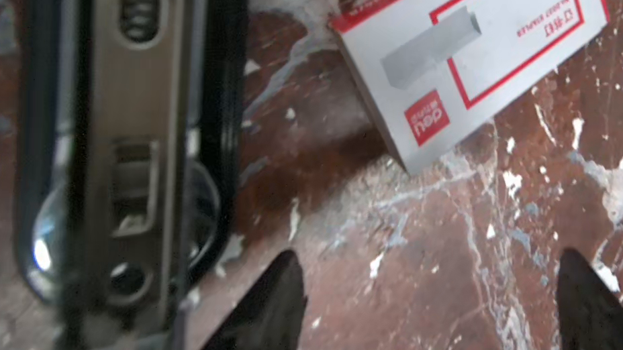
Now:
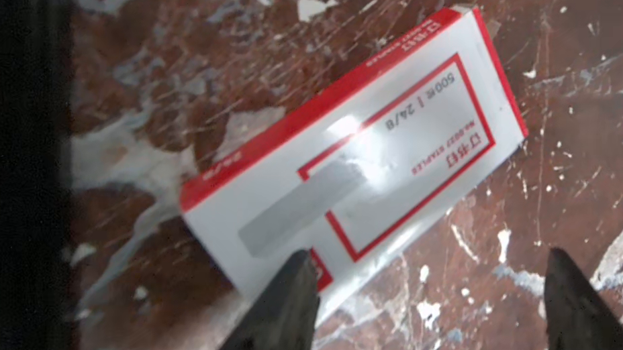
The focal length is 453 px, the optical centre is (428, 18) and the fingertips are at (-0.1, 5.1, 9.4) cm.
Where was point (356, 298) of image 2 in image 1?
[455, 155]
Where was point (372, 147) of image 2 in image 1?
[487, 5]
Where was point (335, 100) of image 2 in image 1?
out of view
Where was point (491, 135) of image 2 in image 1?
[581, 13]
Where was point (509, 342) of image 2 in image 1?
[576, 226]
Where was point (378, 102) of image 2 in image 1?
out of view
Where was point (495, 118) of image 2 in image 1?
out of view
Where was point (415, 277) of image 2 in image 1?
[503, 147]
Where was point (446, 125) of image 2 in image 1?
out of view
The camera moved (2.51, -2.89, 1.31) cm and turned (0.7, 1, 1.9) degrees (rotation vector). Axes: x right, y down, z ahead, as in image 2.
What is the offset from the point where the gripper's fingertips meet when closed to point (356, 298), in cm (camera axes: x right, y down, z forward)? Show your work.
In image 1: (455, 155)
Lens distortion: small
With the camera's turn undone = (455, 155) rotated by (-0.7, -1, -1.9) degrees = (452, 160)
Parallax in y = 160 - 298 = -138 px
Pixels from centre = 160 - 18 = 142 px
Depth = (focal length * move down - pixels from centre * move ahead) / parallax = (453 * (-2.89) - 142 * 1.31) / (-138) = (-1309.17 - 186.02) / (-138) = -1495.19 / (-138) = 10.8 cm
Right of the camera ≈ -1.7 cm
Down from the camera ≈ 6.2 cm
From the fingertips = (right, down, depth) - fingertips = (-1.7, 6.2, 10.8) - (-0.1, 5.1, 9.4) = (-1.6, 1.1, 1.4) cm
Is that point where the fingertips would close? maybe
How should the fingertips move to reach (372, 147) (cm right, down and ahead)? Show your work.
In image 1: (487, 5)
Lens distortion: small
With the camera's turn undone = (487, 5) rotated by (-0.7, -1, -1.9) degrees = (479, 9)
Parallax in y = 9 - 147 = -138 px
Pixels from centre = 9 - 18 = -9 px
Depth = (focal length * move down - pixels from centre * move ahead) / parallax = (453 * (-2.89) - (-9) * 1.31) / (-138) = (-1309.17 - (-11.79)) / (-138) = -1297.38 / (-138) = 9.4 cm
Right of the camera ≈ -1.2 cm
Down from the camera ≈ 2.5 cm
From the fingertips = (right, down, depth) - fingertips = (-1.2, 2.5, 9.4) - (-0.1, 5.1, 9.4) = (-1.1, -2.6, 0.0) cm
Is that point where the fingertips would close? no
